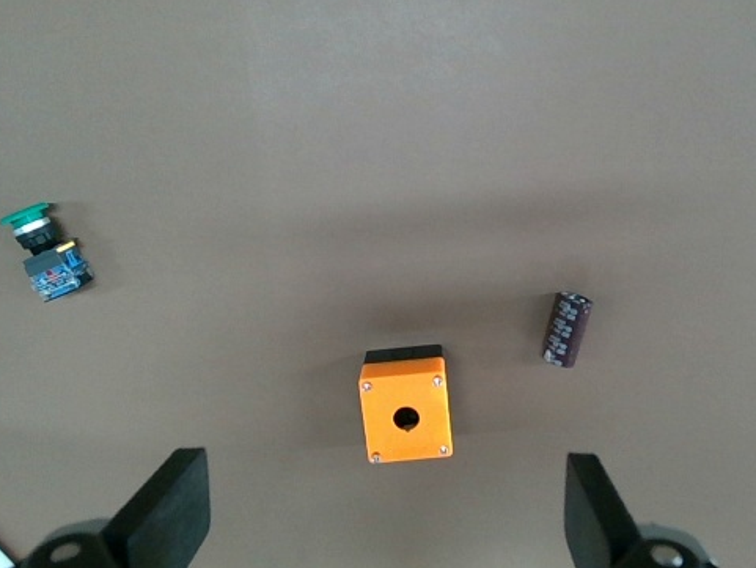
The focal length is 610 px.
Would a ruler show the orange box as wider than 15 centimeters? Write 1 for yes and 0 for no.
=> 0
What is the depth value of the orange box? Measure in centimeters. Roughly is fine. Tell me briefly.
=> Estimated at 50 centimeters.
